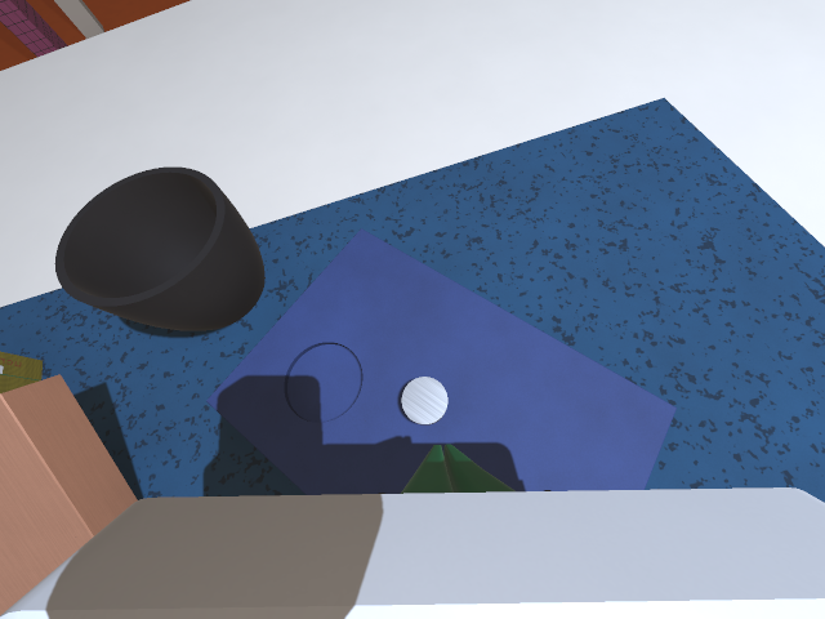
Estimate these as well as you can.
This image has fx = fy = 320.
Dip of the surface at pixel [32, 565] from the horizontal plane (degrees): 32
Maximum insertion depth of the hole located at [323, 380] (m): 0.004
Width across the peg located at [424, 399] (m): 0.023
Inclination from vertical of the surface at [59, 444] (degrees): 0
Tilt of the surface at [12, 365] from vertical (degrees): 0
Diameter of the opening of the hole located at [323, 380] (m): 0.043
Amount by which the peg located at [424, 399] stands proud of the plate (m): 0.007
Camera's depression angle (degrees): 66
